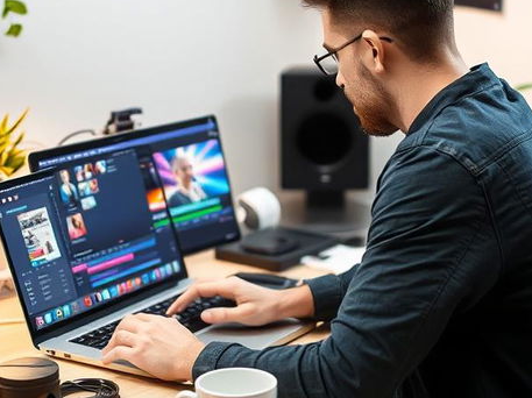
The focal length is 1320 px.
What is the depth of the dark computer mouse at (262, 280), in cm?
256.6
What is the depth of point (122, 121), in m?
2.846
